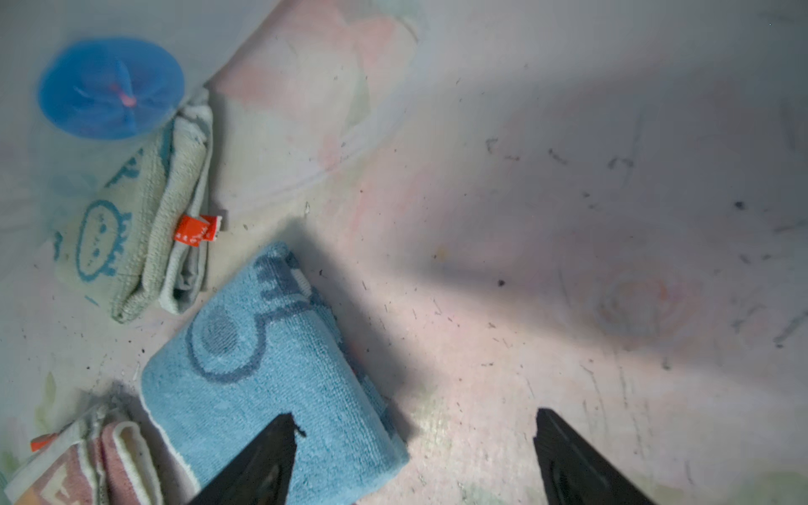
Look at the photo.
The blue towel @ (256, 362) — how far ahead of the fingertips along the approach axis? Measure in m.
Answer: 0.050 meters.
How far to the side of the end effector does the blue towel lie? Measure in m.
Answer: 0.082 meters left.
